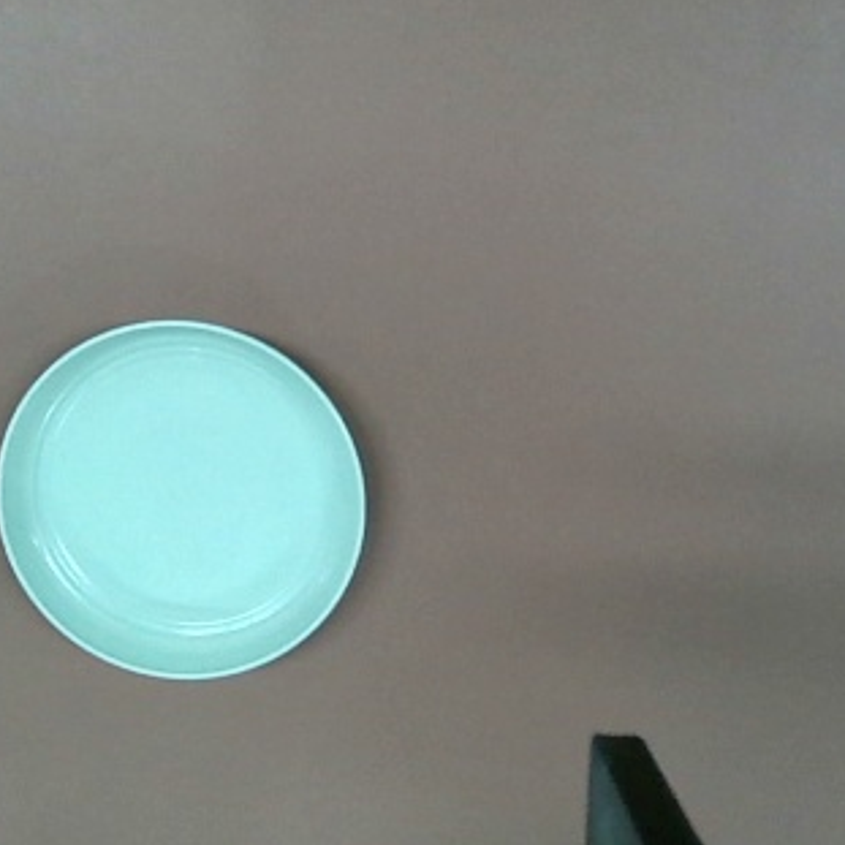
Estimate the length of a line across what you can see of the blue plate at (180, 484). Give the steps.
Real span ≈ 20.0 cm
Edges: (180, 321), (180, 677)
Apparent span = 677 − 321 = 356 px
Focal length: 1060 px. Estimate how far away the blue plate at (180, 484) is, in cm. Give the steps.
Distance from the camera = focal length × real span ÷ apparent span = 1060 × 20.0 ÷ 356 = 59.6 cm
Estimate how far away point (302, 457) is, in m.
0.57
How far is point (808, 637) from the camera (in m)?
0.59
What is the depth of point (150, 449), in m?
0.58
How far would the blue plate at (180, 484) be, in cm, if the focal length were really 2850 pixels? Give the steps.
Distance from the camera = focal length × real span ÷ apparent span = 2850 × 20.0 ÷ 356 = 160.1 cm
